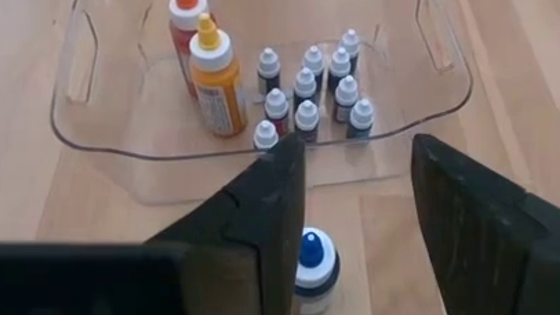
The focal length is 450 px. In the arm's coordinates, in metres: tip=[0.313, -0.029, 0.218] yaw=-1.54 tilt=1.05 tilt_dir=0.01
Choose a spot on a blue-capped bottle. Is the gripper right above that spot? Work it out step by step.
Blue-capped bottle: pixel (313, 260)
Spot straight below the gripper: below the picture
Error right in the picture: about -0.005 m
Error up in the picture: about 0.025 m
Picture right, in the arm's axes = (cos(yaw), sin(yaw)) = (cos(-1.54), sin(-1.54)) = (0.031, -1.000)
Picture up, in the arm's axes = (-sin(yaw), cos(yaw)) = (1.000, 0.031)
Move = error right * picture right + error up * picture up = -0.005 * (0.031, -1.000) + 0.025 * (1.000, 0.031) = (0.025, 0.006) m
Target = tip + move = (0.313, -0.029) + (0.025, 0.006) = (0.338, -0.023) m
Length of the move = sqrt(0.025^2 + 0.006^2) = 0.026 m
Lined up (within 0.02 m)? 0.026 >= 0.02, so no
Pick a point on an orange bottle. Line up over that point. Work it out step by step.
Orange bottle: pixel (214, 84)
Spot straight below the gripper: below the picture
Error right in the picture: about -0.073 m
Error up in the picture: about 0.147 m
Picture right, in the arm's axes = (cos(yaw), sin(yaw)) = (cos(-1.54), sin(-1.54)) = (0.031, -1.000)
Picture up, in the arm's axes = (-sin(yaw), cos(yaw)) = (1.000, 0.031)
Move = error right * picture right + error up * picture up = -0.073 * (0.031, -1.000) + 0.147 * (1.000, 0.031) = (0.145, 0.078) m
Target = tip + move = (0.313, -0.029) + (0.145, 0.078) = (0.458, 0.049) m
Length of the move = sqrt(0.145^2 + 0.078^2) = 0.165 m
Lined up before moving (within 0.02 m)? 0.165 >= 0.02, so no
